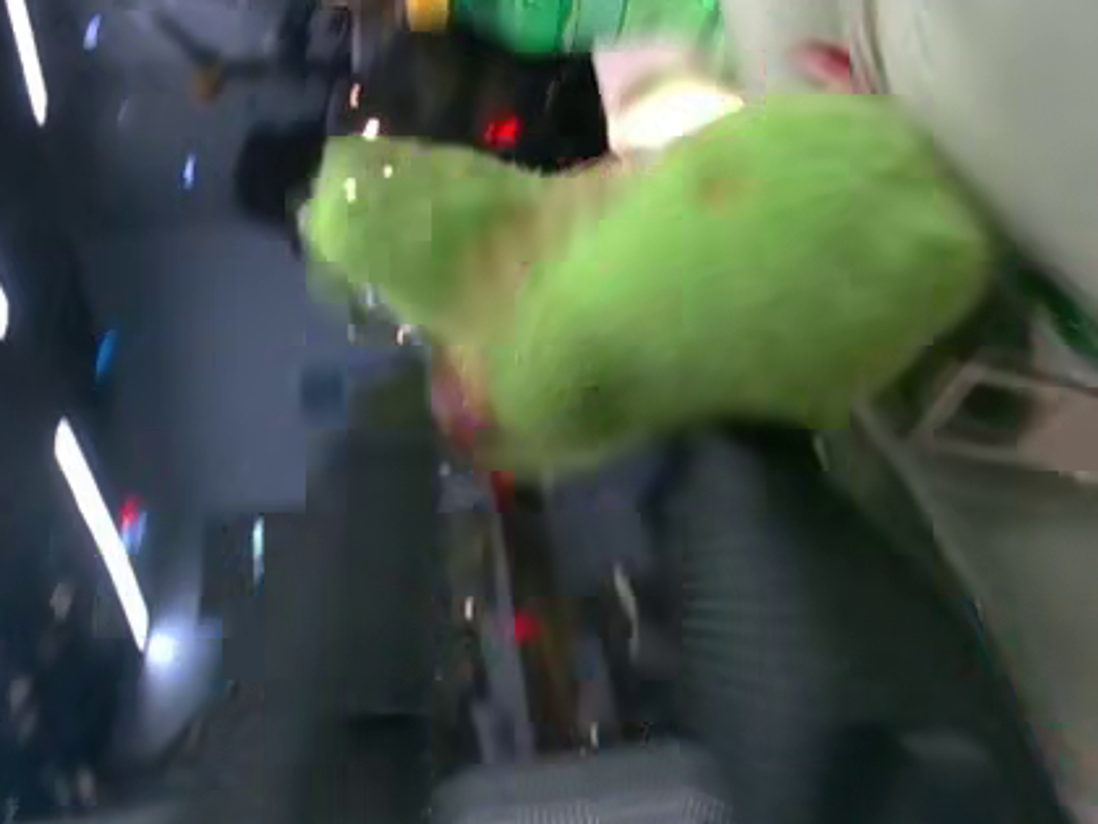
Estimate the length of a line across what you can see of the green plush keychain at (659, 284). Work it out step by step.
Real span ≈ 5.0 cm
Endpoints: (397, 312), (989, 249)
Span in pixels = √((989 − 397)² + (312 − 249)²) = 595 px
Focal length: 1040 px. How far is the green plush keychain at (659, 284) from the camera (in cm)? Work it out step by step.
Distance = focal length × real span / span in pixels = 1040 × 5.0 / 595 = 8.7 cm
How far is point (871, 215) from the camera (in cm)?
7.9
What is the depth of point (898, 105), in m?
0.08
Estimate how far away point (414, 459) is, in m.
0.08
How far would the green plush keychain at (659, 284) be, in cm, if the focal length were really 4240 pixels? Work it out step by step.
Distance = focal length × real span / span in pixels = 4240 × 5.0 / 595 = 35.6 cm
